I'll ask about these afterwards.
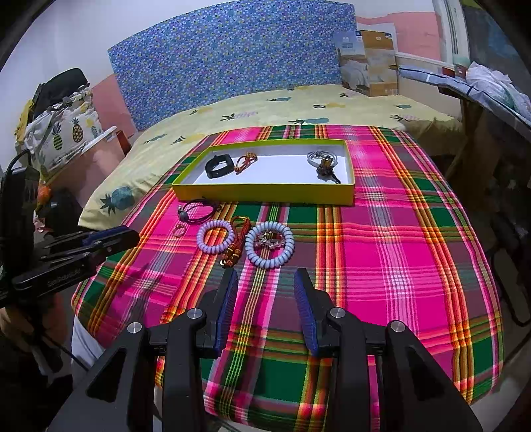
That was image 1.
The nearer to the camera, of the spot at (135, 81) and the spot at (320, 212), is the spot at (320, 212).
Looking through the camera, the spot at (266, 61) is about 1.164 m away.
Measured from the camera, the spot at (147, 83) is 1.076 m away.
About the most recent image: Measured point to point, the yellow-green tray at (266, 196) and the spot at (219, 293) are 0.197 m apart.
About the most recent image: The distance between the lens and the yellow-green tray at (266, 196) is 0.275 m.
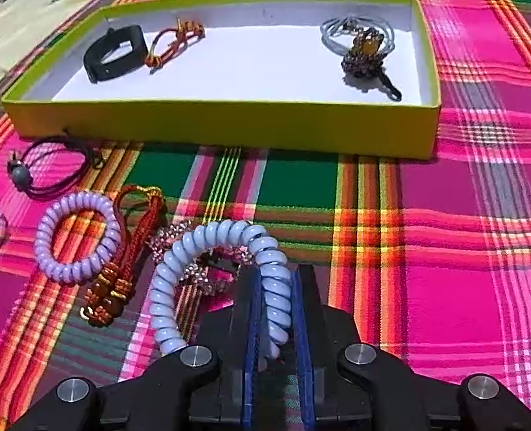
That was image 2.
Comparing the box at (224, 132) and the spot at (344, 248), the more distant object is the box at (224, 132).
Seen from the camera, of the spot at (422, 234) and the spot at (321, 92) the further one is the spot at (321, 92).
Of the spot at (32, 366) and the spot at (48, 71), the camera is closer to the spot at (32, 366).
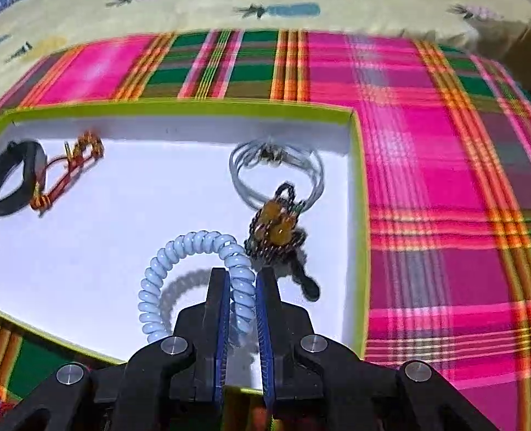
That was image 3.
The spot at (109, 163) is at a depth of 0.209 m.
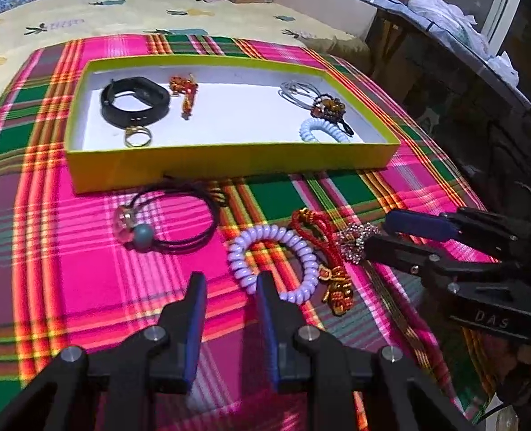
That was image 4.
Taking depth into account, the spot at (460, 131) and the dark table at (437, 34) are 0.377 m apart.
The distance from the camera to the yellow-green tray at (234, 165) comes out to 0.178 m.
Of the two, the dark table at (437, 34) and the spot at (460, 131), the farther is the spot at (460, 131).
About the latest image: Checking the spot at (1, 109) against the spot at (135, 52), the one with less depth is the spot at (1, 109).
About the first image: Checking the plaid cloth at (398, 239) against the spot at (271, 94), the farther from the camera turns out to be the spot at (271, 94).
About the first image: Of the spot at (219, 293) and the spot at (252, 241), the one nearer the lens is the spot at (219, 293).
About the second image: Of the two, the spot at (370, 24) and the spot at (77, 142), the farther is the spot at (370, 24).
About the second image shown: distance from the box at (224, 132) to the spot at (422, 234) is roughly 0.110 m
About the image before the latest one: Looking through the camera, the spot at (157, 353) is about 0.071 m away.
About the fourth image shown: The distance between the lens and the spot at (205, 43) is 0.356 m.
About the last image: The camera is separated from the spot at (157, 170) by 0.155 m.
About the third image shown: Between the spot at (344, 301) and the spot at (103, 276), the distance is 0.121 m.
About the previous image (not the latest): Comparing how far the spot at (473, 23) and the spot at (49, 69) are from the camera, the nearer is the spot at (49, 69).
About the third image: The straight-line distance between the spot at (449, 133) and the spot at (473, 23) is 0.560 m.
